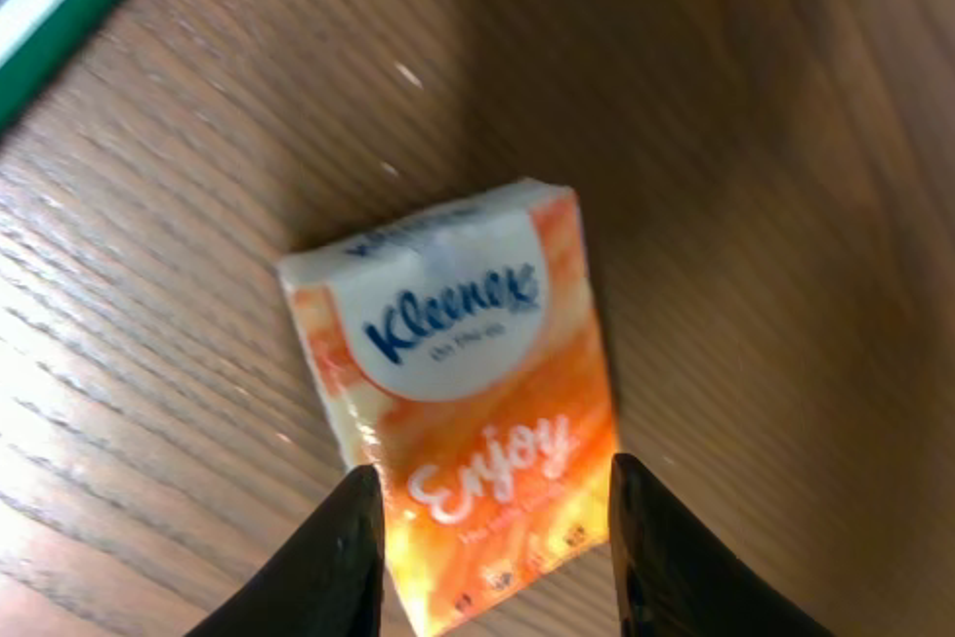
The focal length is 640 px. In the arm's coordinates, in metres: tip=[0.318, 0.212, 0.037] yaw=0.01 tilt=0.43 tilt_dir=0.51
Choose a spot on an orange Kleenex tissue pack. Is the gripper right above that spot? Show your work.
Orange Kleenex tissue pack: pixel (444, 305)
Where the gripper would land: (443, 462)
Gap right in the picture ~ 0.000 m
Gap up in the picture ~ 0.028 m
Picture right, in the arm's axes = (cos(yaw), sin(yaw)) = (cos(0.01), sin(0.01)) = (1.000, 0.010)
Picture up, in the arm's axes = (-sin(yaw), cos(yaw)) = (-0.010, 1.000)
Move = gap right * picture right + gap up * picture up = 0.000 * (1.000, 0.010) + 0.028 * (-0.010, 1.000) = (0.000, 0.028) m
New position = tip + move = (0.318, 0.212) + (0.000, 0.028) = (0.318, 0.240) m
Distance to move = sqrt(0.000**2 + 0.028**2) = 0.028 m
Lined up (within 0.02 m)? 0.028 >= 0.02, so no
